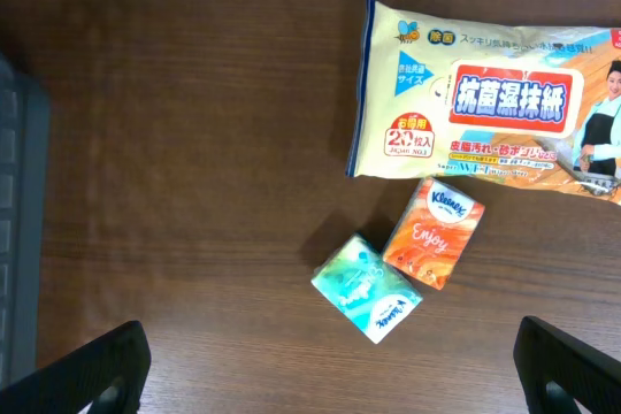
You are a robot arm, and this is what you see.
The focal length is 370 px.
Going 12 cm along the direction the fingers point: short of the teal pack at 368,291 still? Yep
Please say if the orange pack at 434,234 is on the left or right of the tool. Easy: right.
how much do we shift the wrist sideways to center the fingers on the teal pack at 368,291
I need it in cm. Probably 2.7 cm right.
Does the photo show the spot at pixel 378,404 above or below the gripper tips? In the photo, the spot at pixel 378,404 is below the gripper tips.
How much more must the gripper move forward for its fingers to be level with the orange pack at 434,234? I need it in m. Roughly 0.180 m.
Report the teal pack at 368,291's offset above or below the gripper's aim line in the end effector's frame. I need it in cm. Go 11.6 cm down.
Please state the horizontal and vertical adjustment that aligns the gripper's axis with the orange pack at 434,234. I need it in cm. You'd move 7.7 cm right and 7.3 cm down.
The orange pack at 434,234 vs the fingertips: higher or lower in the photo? In the photo, the orange pack at 434,234 appears higher than the fingertips.
